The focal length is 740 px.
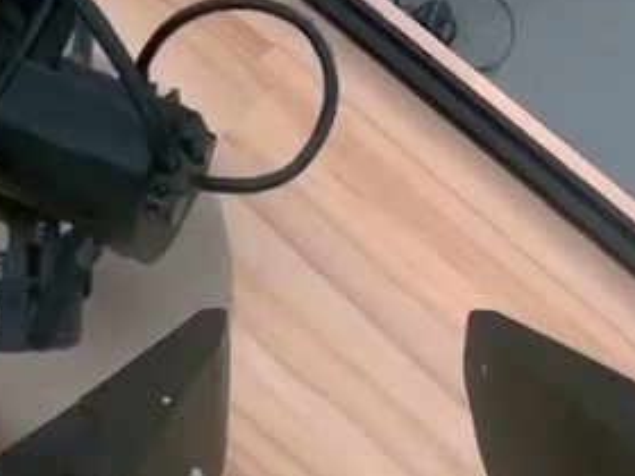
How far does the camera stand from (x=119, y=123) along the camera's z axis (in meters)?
0.236

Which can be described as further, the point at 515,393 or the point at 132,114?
the point at 132,114

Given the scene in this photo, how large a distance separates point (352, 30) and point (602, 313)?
0.239m

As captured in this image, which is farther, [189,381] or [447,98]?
[447,98]

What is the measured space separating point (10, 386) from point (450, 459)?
0.857 feet

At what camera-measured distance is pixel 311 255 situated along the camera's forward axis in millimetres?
456

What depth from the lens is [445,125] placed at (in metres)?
0.480

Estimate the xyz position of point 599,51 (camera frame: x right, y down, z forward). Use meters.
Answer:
(0.547, -0.364, 1.433)

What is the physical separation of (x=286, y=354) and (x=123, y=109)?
23.6cm

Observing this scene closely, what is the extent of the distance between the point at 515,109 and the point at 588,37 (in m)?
1.091

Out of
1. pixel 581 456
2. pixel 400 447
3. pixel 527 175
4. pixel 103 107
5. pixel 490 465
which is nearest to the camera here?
pixel 581 456

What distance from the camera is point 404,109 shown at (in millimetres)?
481

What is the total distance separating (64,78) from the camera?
9.47 inches

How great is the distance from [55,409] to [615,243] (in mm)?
351

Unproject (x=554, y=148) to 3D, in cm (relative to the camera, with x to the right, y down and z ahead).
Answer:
(14.9, -5.7, 46.7)

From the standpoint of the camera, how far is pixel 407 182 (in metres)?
0.470

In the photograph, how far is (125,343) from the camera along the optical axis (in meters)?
0.436

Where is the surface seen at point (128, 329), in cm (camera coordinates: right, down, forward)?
(-11.4, 5.5, 43.9)

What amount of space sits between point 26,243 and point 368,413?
215mm

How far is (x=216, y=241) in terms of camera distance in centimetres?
45.4

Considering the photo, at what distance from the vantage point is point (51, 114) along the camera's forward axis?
0.772ft

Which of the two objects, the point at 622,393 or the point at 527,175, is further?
the point at 527,175

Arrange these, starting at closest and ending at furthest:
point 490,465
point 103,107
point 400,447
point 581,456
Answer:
1. point 581,456
2. point 490,465
3. point 103,107
4. point 400,447
